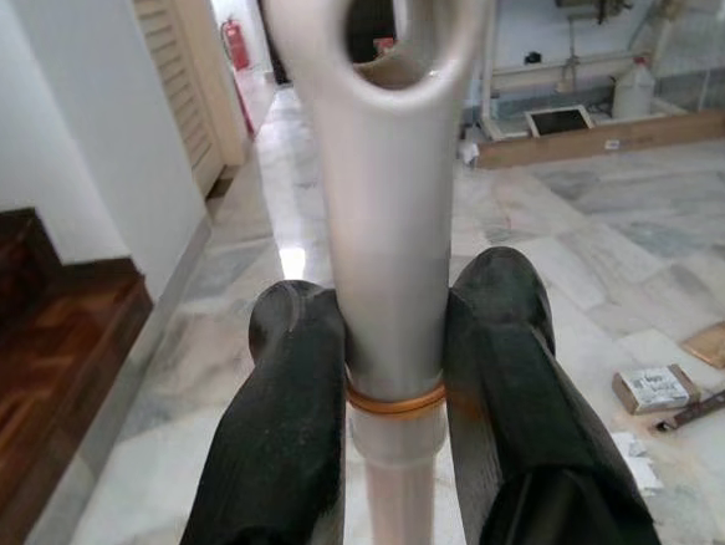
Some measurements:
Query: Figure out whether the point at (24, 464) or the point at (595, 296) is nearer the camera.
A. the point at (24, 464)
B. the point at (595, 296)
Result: A
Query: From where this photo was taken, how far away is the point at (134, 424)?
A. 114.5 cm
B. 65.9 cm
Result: A
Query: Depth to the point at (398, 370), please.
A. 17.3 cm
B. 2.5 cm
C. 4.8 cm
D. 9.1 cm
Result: D
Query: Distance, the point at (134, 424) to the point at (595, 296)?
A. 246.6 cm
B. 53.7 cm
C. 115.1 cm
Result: C
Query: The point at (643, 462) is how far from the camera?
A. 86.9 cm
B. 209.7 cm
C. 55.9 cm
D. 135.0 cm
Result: A
